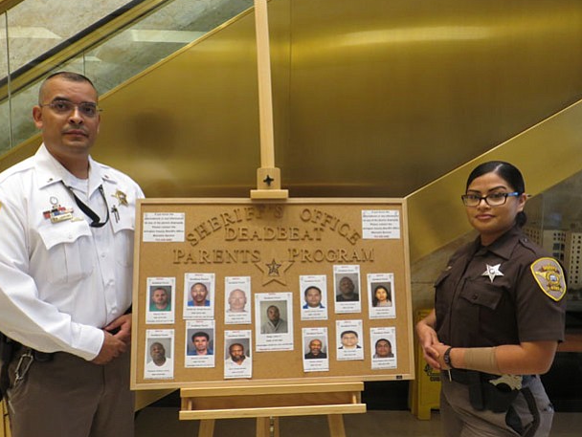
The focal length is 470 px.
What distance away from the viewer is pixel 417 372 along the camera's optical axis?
10.2 feet

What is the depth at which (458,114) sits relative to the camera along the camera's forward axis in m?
2.72

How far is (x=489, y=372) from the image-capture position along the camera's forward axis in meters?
1.54

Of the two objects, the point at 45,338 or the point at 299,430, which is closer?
the point at 45,338

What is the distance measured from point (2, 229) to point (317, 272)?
3.45 feet

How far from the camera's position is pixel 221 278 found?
162 centimetres

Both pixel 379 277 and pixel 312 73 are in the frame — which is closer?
pixel 379 277

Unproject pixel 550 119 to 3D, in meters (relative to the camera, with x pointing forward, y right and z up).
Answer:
(2.58, 1.42, 0.55)

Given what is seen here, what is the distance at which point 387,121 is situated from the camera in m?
2.72

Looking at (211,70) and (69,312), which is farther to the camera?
(211,70)

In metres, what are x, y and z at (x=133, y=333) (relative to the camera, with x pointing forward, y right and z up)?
(1.55, -0.52, -0.38)

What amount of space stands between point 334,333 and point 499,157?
1.58 metres

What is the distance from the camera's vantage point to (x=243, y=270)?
1.63 m

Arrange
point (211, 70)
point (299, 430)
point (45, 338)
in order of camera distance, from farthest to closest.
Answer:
point (299, 430) > point (211, 70) > point (45, 338)

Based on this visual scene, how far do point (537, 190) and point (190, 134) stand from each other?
190 centimetres

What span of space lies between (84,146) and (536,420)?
5.86 ft

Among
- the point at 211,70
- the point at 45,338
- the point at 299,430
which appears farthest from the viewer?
the point at 299,430

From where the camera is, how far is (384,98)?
2.70 meters

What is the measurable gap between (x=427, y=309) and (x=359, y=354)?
1.75m

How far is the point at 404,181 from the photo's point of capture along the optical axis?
277cm

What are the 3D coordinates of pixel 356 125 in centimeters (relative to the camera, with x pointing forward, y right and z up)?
(271, 38, 54)

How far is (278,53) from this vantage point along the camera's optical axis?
2.59 metres

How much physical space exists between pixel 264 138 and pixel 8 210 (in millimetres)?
897
